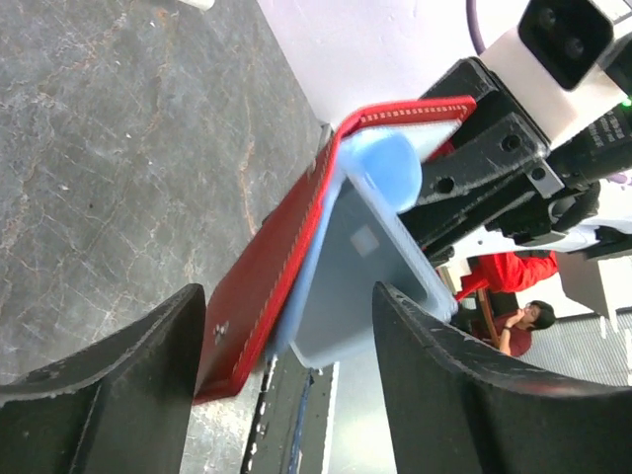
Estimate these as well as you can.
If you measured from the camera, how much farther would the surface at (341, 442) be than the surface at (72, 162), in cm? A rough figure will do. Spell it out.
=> twenty-two centimetres
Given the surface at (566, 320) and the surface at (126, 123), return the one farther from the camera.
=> the surface at (566, 320)
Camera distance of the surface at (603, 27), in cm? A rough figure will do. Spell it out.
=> seventeen centimetres
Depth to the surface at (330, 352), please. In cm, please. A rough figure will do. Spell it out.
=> sixteen centimetres
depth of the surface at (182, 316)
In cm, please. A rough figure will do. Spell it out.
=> eleven centimetres
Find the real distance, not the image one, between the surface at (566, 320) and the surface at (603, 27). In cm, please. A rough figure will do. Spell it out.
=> four hundred fifty-seven centimetres
